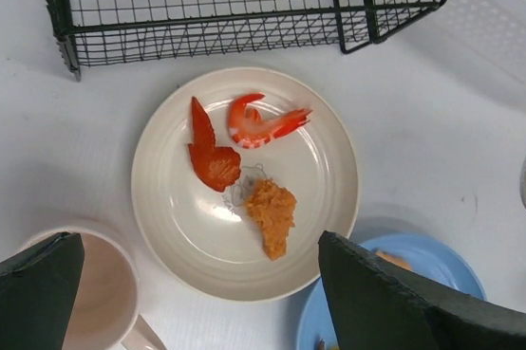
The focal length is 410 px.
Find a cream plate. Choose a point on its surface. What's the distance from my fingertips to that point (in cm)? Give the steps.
Where the fingertips would meet: pixel (198, 243), depth ≈ 14.9 cm
Cream plate: pixel (201, 233), depth ≈ 35.8 cm
Ahead = object depth − fingertip depth = 35.8 − 14.9 = 20.9 cm
Right of the fingertips ≈ 0.0 cm
Down from the fingertips ≈ 1.8 cm
Total distance = √(ahead² + right² + down²) = √(20.9² + 0.0² + 1.8²) = 21.0 cm
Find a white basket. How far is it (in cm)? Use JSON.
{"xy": [520, 11], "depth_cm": 29.9}
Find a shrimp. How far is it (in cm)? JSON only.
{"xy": [252, 130], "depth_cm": 35.7}
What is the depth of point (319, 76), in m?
0.385
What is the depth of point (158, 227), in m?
0.343
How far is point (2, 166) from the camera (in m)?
0.334
